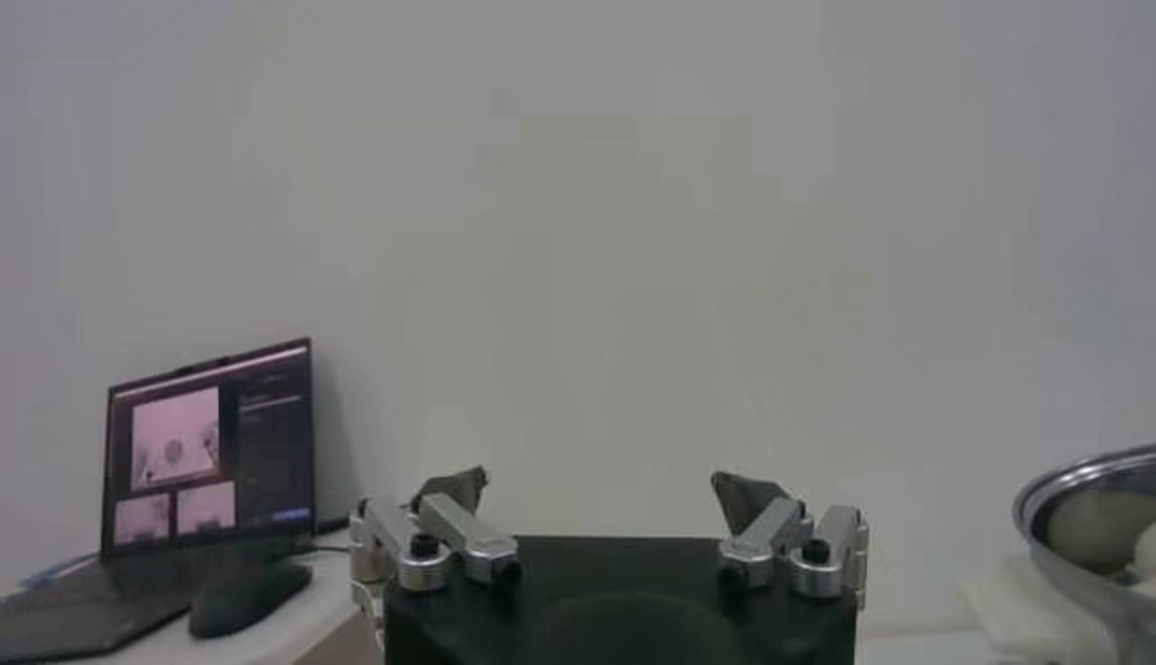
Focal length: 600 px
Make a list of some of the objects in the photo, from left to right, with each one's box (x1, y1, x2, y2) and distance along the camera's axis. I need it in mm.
1. black laptop: [0, 340, 316, 663], 786 mm
2. black computer mouse: [190, 562, 312, 638], 483 mm

